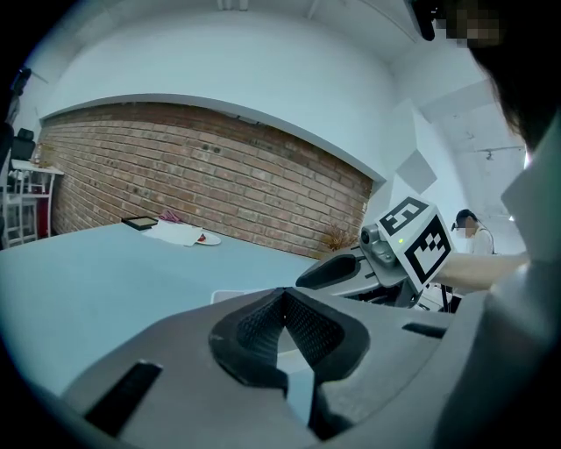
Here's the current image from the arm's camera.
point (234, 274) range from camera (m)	0.35
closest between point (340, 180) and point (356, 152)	point (356, 152)
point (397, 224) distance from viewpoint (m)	0.12
